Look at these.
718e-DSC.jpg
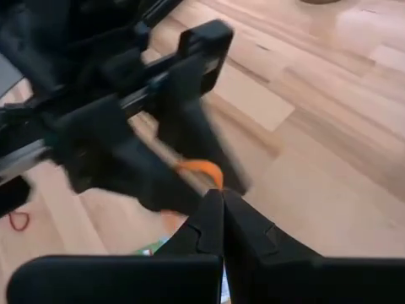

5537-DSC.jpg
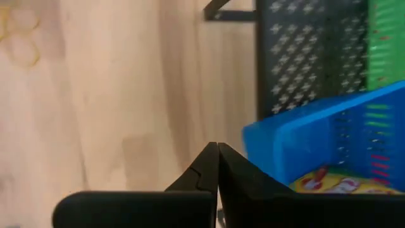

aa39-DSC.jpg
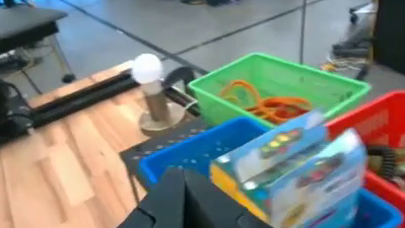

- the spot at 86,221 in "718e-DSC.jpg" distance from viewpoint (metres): 0.346
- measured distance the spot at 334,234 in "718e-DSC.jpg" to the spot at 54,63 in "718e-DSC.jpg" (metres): 0.251
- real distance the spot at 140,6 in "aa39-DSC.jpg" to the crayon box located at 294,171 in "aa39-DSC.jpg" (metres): 5.260
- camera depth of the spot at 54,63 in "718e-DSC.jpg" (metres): 0.135
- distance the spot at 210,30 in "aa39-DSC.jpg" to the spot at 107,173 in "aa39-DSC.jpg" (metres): 3.285
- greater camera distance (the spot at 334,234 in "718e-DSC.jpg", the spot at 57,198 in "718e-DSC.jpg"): spot at 57,198 in "718e-DSC.jpg"
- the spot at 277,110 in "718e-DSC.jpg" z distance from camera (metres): 0.322
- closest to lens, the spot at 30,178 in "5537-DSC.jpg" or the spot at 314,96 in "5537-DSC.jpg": spot at 314,96 in "5537-DSC.jpg"
